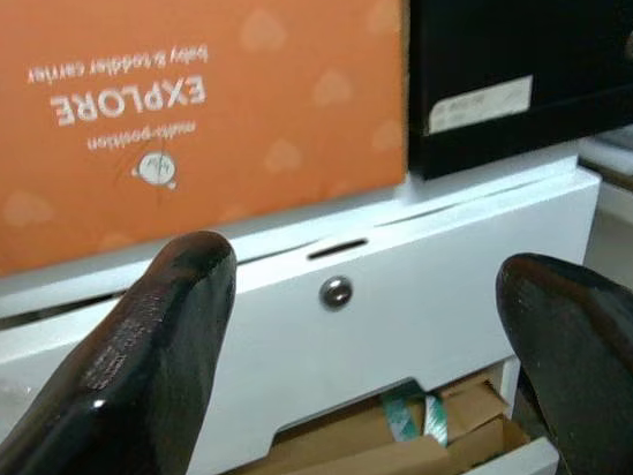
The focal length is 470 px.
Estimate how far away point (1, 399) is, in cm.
25.7
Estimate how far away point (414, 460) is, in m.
0.460
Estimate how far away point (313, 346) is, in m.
0.325
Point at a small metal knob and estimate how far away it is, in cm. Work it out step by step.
Pixel: (337, 294)
Opposite edges: (323, 305), (348, 279)
Size in pixels = √((348 - 323)² + (305 - 279)²) = 36 px
True size ≈ 2.4 cm
Depth = focal length × true size / size in pixels = 470 × 2.4 / 36 = 31.3 cm
